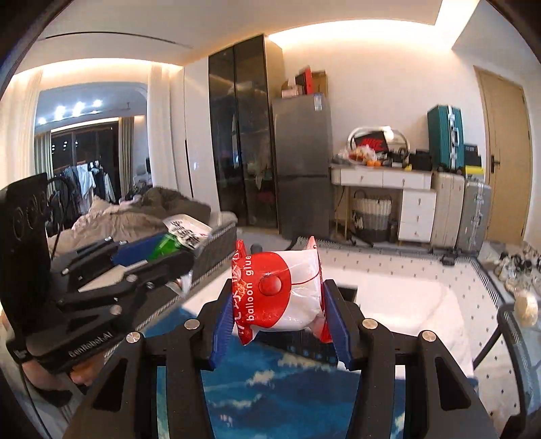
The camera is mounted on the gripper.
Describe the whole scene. Black gripper fingers hold a shiny red and white packet above a table with a blue printed mat, while another black gripper at the left holds a green and white packet. Behind them is a bright room with a bed, a tall dark glossy cabinet, a grey fridge and a white desk. Suitcases stand near a door on the right.
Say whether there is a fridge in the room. Yes, there is.
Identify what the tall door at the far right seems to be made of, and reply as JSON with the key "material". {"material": "wood"}
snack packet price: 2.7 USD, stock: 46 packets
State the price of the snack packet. The snack packet costs 2.7 USD.
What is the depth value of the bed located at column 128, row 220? Approximately 923 millimeters.
